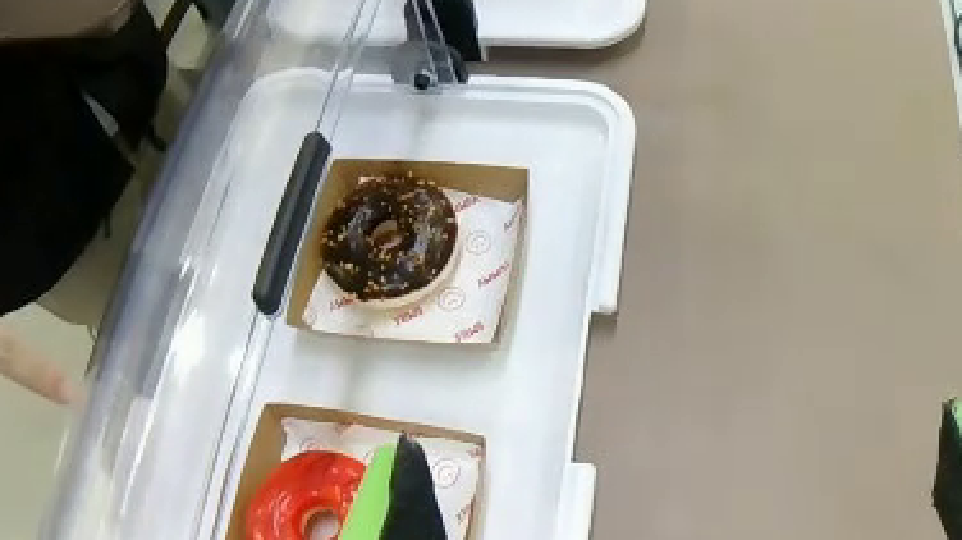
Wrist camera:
Which side should I shove the red donut at (315, 482) from, right or left, so it slides out of the frame across the closer side edge?
(1) right
(2) left

1

If a banner gradually covered the image from the bottom up, which of the red donut at (315, 482) or the chocolate donut at (390, 236) would be hidden first?
(1) the red donut
(2) the chocolate donut

1

